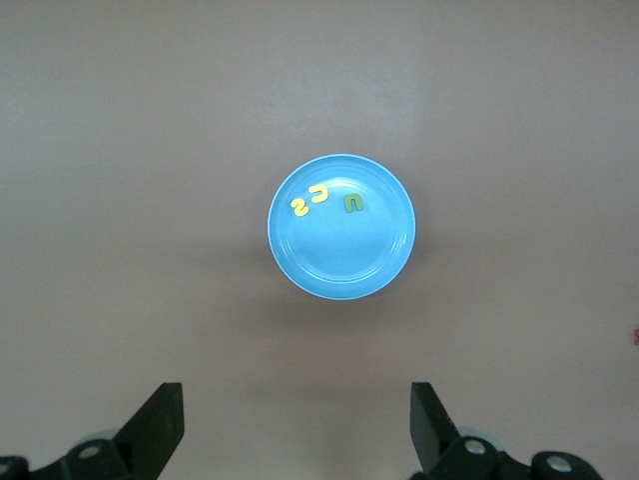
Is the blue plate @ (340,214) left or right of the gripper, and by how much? 1.4 in to the right
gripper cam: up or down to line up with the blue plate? Up
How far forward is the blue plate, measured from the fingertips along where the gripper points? 14.7 in
